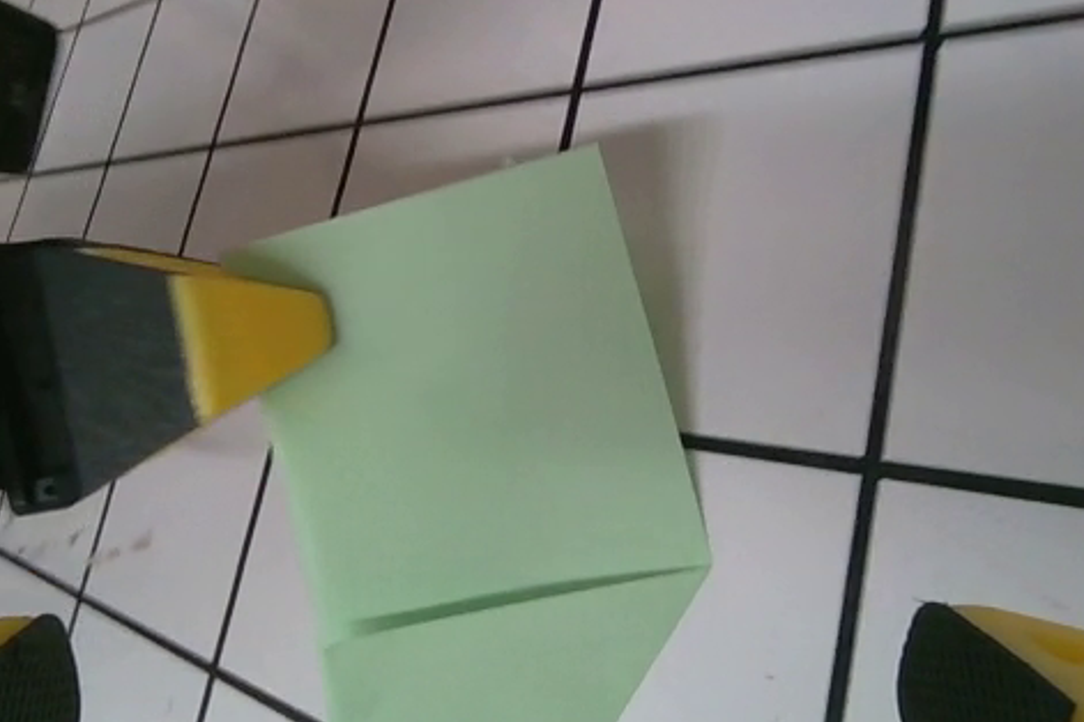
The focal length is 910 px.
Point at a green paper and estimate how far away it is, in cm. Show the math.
Pixel: (482, 456)
Endpoints: (308, 570), (689, 475)
Span in pixels = √((689 − 308)² + (570 − 475)²) = 393 px
Real span ≈ 9.7 cm
Distance from the camera = focal length × real span ÷ span in pixels = 910 × 9.7 ÷ 393 = 22.5 cm
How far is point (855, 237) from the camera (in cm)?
20.5
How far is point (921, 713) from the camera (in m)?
0.090
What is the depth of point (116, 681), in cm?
33.8
